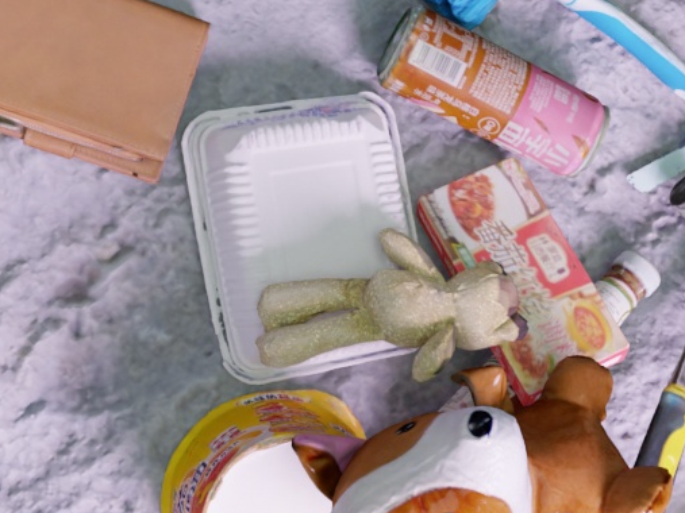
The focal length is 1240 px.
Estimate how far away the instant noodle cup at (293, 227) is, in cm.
76.6
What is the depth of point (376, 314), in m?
0.692
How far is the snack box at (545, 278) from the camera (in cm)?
79.4
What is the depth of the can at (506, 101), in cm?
80.5
